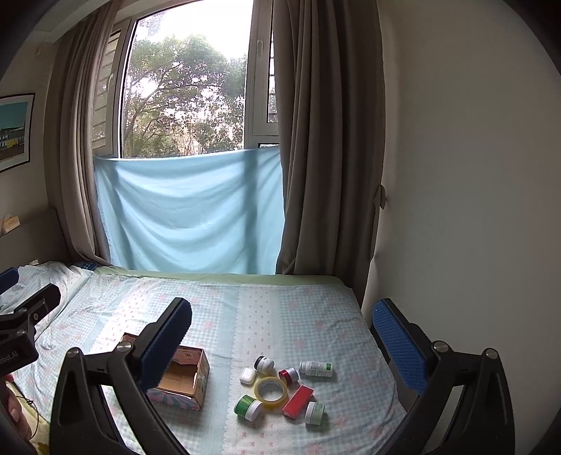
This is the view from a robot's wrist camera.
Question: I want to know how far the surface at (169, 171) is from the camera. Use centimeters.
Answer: I'd say 106.0 centimeters.

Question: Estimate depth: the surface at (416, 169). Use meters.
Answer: Maybe 0.669 meters.

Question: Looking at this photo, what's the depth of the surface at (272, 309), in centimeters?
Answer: The depth is 86.0 centimeters.

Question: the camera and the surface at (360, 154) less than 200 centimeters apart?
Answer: yes

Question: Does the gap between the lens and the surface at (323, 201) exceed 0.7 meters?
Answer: yes

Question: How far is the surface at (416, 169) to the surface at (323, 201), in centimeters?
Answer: approx 43.9 centimeters

